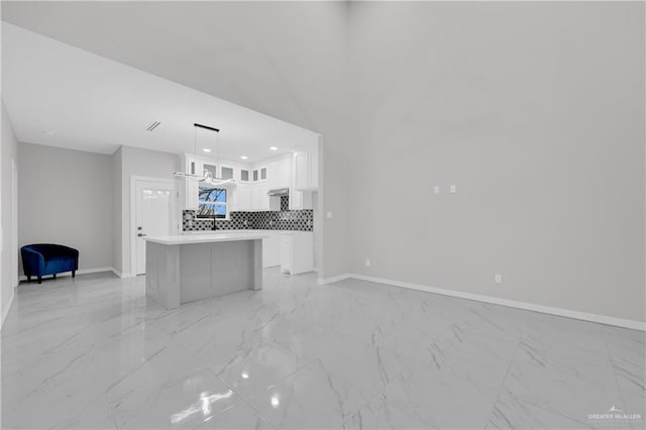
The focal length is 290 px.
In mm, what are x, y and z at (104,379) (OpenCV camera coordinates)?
(-1494, 1121, 1976)

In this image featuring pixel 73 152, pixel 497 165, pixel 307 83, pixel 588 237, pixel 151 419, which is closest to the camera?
pixel 151 419

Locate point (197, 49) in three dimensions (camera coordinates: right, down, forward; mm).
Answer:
(-1396, -1834, 3211)

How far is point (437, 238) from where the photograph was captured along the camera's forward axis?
4348mm

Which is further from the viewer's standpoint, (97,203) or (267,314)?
(97,203)

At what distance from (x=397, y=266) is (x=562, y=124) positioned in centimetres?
286

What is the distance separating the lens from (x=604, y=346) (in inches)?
101

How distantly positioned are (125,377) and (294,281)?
3.22 metres

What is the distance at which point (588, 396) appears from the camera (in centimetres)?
183

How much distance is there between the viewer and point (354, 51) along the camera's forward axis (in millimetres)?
5266

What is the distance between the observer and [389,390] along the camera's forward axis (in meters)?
1.87

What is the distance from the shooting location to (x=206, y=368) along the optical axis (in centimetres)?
211

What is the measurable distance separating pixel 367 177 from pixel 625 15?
3507 mm

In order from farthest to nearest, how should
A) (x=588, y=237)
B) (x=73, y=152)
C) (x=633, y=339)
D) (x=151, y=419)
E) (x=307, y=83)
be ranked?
(x=73, y=152) → (x=307, y=83) → (x=588, y=237) → (x=633, y=339) → (x=151, y=419)

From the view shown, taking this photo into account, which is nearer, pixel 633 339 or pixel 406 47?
pixel 633 339

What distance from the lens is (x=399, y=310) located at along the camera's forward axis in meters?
3.52

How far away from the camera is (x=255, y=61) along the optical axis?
3.79 meters

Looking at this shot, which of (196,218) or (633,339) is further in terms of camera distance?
(196,218)

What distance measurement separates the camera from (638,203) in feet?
9.89

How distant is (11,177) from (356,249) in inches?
209

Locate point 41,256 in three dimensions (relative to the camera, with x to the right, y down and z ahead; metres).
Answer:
(-4.73, 0.70, 4.86)

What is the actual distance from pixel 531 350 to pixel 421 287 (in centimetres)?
207

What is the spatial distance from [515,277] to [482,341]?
4.94ft
